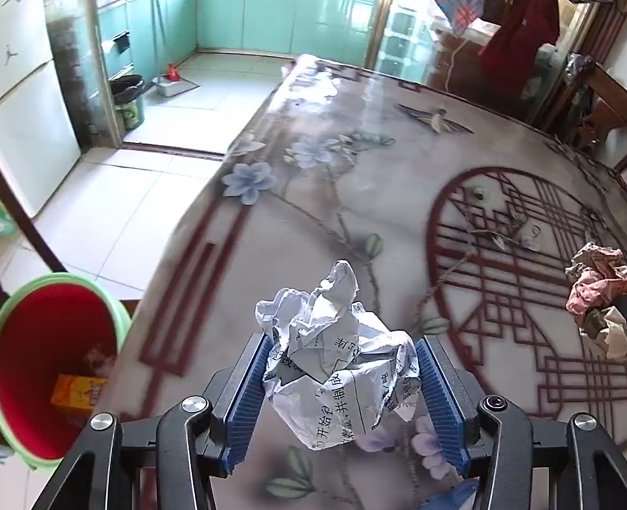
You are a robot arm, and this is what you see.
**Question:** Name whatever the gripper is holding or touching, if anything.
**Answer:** A crumpled ball of printed paper.

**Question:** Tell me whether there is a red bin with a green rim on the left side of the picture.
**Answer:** Yes, a red bin with a green rim is on the left.

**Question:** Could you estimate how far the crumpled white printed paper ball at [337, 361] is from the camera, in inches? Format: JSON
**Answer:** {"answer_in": 4.1}

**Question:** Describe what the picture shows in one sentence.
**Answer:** A black gripper with blue pads holds a crumpled piece of printed paper over a table decorated with flowers and a red lattice pattern, with a bin to the left and a tiled room beyond.

